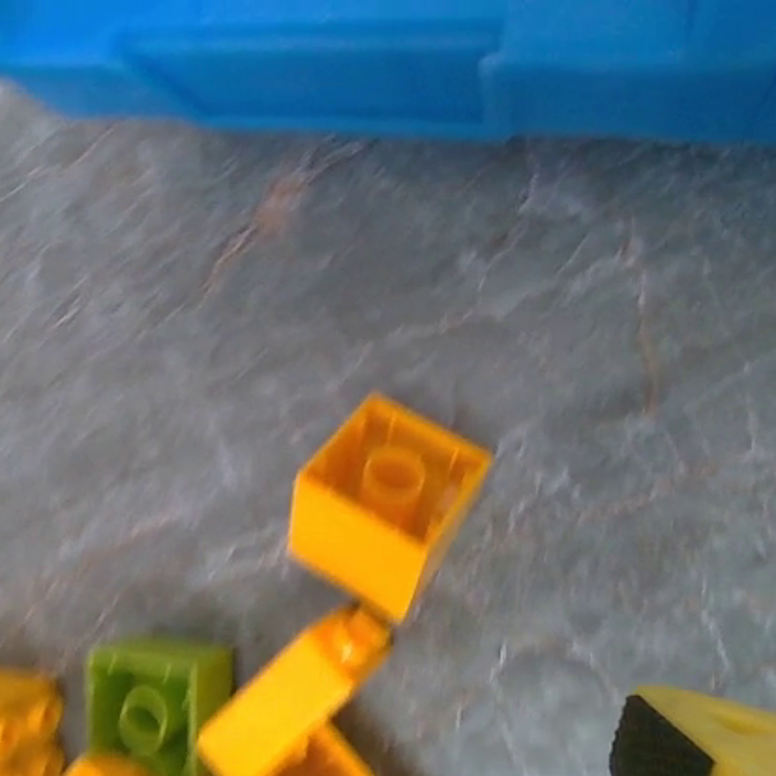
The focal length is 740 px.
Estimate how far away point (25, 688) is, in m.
0.211
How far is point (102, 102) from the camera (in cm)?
16.1
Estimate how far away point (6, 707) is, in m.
0.199
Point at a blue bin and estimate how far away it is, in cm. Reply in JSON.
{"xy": [488, 70], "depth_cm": 11.9}
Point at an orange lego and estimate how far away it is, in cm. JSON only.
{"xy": [383, 497], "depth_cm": 15.4}
